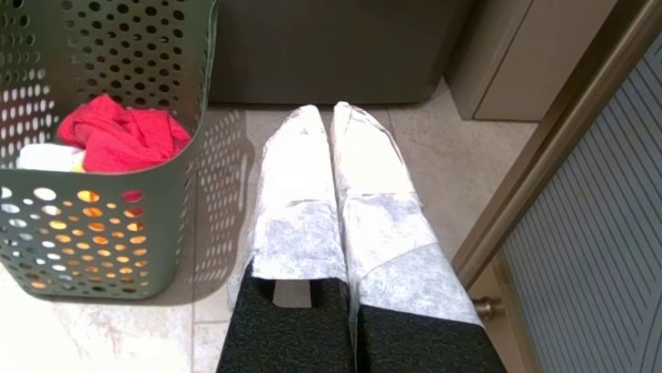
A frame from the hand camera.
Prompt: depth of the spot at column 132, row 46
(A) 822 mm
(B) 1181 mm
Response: (A)

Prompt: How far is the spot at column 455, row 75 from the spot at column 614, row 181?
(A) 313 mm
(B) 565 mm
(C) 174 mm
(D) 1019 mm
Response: (B)

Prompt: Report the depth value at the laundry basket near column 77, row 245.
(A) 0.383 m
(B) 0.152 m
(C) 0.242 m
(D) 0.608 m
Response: (D)

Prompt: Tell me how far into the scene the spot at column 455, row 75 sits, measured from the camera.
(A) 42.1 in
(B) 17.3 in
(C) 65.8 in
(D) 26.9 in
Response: (A)

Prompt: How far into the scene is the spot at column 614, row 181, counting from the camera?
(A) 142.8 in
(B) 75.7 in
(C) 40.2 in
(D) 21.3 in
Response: (D)

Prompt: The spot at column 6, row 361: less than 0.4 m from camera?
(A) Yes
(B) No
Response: (B)

